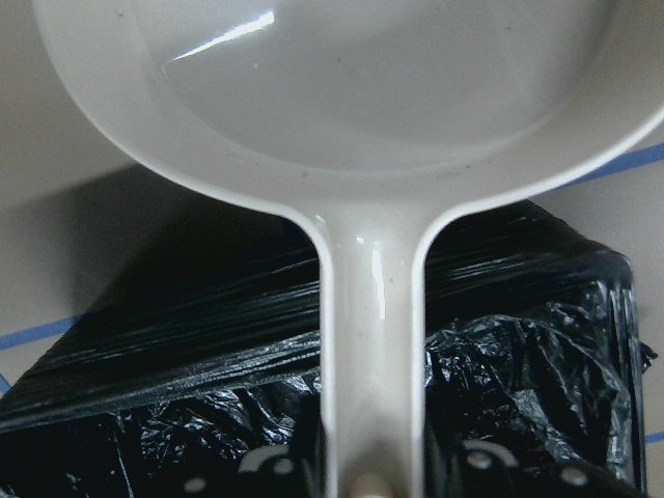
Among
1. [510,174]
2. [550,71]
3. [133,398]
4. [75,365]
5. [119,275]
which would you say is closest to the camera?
[510,174]

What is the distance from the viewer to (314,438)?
5.05 inches

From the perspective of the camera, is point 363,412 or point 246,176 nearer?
point 363,412

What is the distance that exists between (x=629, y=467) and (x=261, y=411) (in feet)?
0.728

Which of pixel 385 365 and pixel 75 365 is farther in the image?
pixel 75 365

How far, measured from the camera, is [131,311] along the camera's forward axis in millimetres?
279

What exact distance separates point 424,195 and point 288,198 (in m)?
0.044

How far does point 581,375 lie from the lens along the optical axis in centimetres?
21.4

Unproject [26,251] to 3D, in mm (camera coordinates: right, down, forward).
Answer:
(-187, 1, 292)

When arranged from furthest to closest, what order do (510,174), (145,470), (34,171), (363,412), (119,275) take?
1. (145,470)
2. (119,275)
3. (34,171)
4. (510,174)
5. (363,412)

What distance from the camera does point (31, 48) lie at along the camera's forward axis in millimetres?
243

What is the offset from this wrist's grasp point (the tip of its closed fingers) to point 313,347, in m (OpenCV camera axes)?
(-0.020, -0.018, 0.040)

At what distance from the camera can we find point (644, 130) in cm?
14.2

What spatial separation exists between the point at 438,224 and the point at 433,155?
61 mm

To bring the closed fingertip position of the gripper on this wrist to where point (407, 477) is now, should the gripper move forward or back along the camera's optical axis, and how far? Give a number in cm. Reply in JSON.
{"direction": "back", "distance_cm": 3.3}

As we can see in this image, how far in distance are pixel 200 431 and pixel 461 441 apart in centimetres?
26.2

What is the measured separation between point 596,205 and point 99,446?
1.108 ft

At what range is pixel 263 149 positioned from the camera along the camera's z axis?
19.1cm

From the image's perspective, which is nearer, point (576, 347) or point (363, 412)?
point (363, 412)

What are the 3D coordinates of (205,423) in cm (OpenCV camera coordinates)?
(-9.0, 12.2, 34.0)

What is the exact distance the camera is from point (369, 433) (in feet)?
0.427

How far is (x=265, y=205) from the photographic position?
144 millimetres

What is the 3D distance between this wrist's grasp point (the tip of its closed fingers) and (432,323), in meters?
0.049

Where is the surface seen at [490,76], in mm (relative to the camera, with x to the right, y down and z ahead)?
(61, -68, 187)

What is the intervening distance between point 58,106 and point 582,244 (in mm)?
267

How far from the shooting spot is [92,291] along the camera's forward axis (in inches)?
12.03

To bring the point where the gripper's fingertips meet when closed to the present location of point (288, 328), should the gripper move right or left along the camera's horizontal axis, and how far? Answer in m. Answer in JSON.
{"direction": "left", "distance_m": 0.032}
